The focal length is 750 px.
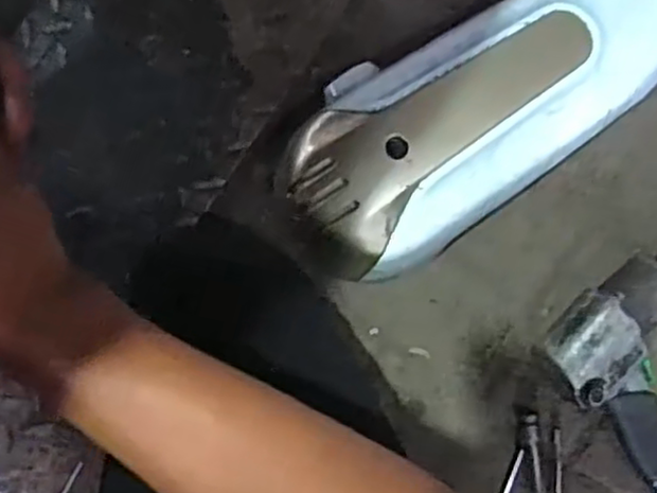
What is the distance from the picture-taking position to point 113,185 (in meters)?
0.721

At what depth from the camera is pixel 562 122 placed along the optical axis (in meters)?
0.685

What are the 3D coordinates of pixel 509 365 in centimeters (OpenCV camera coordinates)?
(17.5, 11.5, 72.5)

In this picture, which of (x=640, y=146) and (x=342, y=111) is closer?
(x=342, y=111)

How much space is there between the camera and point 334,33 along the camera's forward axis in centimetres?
73.9

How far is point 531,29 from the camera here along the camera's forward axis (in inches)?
26.60

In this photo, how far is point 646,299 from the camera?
0.674 m

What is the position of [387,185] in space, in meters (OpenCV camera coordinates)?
(0.052, -0.054, 0.655)

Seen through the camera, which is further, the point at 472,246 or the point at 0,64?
the point at 472,246

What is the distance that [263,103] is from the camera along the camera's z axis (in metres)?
0.735

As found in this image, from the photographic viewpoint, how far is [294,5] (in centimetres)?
72.7

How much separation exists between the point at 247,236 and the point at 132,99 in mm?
179

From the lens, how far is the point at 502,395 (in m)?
0.723

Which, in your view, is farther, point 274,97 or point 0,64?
point 274,97

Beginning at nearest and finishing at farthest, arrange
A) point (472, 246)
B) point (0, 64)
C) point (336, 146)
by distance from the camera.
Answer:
point (0, 64), point (336, 146), point (472, 246)

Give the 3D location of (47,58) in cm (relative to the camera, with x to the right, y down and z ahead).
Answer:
(-26.9, -18.0, 72.7)

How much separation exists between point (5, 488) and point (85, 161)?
301mm

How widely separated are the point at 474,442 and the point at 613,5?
1.414 feet

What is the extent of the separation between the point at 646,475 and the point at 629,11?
434 mm

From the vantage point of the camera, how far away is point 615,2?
0.692 metres

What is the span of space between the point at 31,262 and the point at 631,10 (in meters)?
0.585

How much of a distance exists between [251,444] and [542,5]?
0.534 meters

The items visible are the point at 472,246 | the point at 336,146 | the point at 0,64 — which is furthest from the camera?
the point at 472,246
